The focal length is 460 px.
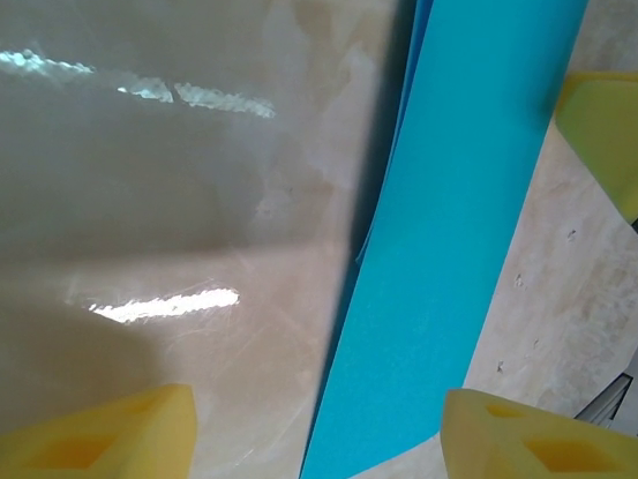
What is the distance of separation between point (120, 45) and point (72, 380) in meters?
0.060

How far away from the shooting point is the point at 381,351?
154mm

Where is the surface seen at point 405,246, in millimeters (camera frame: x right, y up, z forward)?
(26, -2, 139)

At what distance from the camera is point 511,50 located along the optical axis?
13.8 centimetres

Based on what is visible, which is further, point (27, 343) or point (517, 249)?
point (517, 249)

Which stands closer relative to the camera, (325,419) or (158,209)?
(158,209)

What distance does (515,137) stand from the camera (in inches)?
6.27

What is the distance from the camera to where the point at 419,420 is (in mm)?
197

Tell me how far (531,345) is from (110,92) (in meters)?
0.269

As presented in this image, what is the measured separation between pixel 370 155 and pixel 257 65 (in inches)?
1.58

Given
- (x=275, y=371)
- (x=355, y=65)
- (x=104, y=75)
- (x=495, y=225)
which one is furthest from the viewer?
(x=495, y=225)

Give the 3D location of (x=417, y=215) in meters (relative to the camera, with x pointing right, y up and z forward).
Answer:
(0.030, 0.007, 0.137)

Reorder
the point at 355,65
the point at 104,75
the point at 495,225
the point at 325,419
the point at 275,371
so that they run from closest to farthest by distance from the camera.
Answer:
1. the point at 104,75
2. the point at 355,65
3. the point at 275,371
4. the point at 325,419
5. the point at 495,225

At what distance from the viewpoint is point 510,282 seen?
0.687 ft

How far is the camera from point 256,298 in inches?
4.22

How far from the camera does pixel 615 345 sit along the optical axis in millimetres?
470

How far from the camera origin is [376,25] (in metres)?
0.101

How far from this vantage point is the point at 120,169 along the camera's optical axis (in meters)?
0.076

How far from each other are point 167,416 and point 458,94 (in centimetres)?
11.0

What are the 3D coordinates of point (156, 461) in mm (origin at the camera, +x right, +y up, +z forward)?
(-26, -36, 72)

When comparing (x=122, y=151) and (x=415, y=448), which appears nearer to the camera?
(x=122, y=151)

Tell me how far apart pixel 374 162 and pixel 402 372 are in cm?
8.8

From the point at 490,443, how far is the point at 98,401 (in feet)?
0.240
